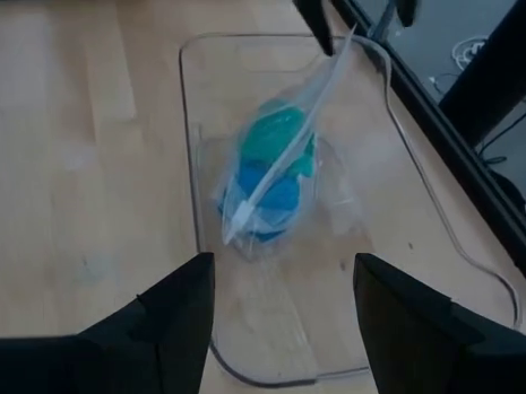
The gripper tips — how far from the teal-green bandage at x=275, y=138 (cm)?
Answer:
around 18.5cm
